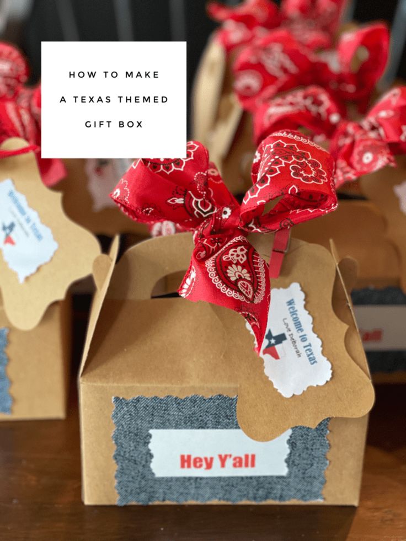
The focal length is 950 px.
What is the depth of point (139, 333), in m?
0.74
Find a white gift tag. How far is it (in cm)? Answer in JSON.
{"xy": [293, 344], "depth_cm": 73.5}
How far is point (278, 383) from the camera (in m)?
0.72
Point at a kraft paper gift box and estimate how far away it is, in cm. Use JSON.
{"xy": [218, 390], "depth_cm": 72.5}
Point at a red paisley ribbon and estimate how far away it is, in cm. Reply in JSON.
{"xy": [231, 219], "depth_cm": 72.4}
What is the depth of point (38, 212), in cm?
81.6
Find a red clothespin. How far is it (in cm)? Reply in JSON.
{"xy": [278, 251], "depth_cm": 73.6}
